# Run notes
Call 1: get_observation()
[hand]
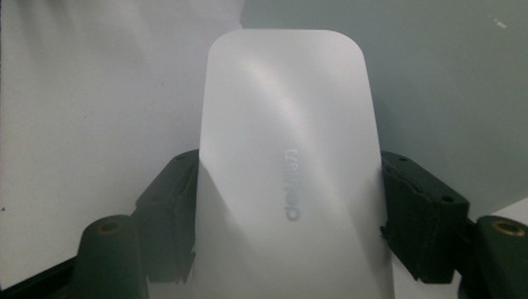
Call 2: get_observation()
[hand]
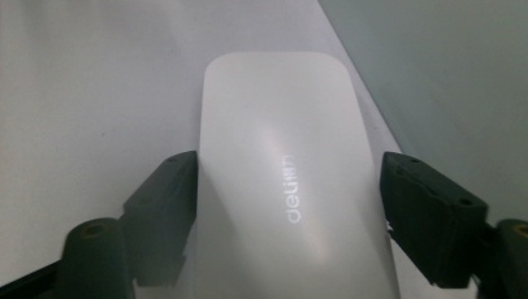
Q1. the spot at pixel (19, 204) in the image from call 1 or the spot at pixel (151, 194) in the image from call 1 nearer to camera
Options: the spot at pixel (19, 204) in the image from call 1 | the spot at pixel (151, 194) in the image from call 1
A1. the spot at pixel (151, 194) in the image from call 1

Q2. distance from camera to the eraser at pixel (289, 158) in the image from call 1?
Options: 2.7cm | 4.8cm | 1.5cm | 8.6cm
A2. 8.6cm

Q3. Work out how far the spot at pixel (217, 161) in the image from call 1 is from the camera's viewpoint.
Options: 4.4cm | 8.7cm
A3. 8.7cm

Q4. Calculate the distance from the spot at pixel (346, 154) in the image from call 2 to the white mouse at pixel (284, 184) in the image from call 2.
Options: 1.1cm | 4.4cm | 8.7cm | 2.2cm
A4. 2.2cm

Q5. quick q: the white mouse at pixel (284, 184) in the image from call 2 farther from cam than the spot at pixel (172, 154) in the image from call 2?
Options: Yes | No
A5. No

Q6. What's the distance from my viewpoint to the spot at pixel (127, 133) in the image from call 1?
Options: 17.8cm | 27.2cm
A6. 17.8cm

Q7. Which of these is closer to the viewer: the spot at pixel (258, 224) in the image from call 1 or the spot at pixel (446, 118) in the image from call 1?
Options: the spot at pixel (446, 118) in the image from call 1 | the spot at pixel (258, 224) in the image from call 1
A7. the spot at pixel (258, 224) in the image from call 1

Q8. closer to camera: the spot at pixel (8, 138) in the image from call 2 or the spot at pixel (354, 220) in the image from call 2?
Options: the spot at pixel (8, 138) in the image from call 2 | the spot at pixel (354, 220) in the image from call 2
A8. the spot at pixel (354, 220) in the image from call 2

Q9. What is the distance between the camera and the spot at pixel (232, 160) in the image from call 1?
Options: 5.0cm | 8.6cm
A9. 8.6cm

